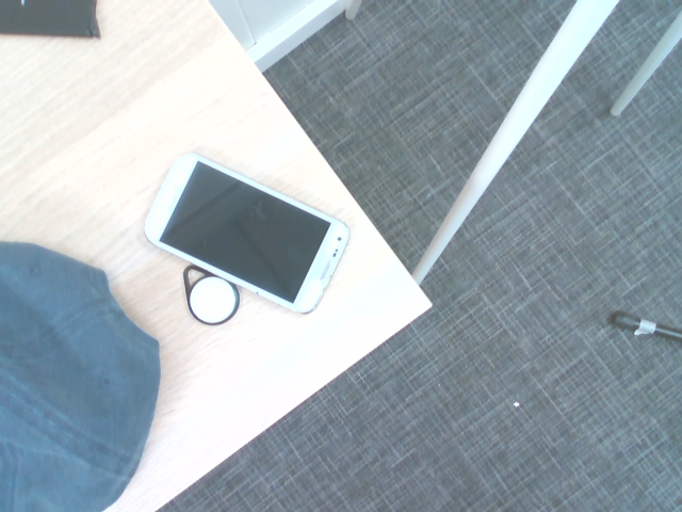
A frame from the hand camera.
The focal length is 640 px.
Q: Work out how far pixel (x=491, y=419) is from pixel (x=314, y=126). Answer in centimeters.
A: Approximately 60.4 centimeters
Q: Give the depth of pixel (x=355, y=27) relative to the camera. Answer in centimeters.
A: Approximately 118.1 centimeters
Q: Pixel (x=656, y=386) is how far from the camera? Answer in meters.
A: Approximately 1.121 meters
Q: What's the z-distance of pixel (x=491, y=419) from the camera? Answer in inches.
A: Approximately 44.0 inches
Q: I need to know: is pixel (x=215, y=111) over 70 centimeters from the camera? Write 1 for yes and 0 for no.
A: 0
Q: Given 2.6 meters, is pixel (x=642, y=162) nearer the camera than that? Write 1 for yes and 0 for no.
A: 1
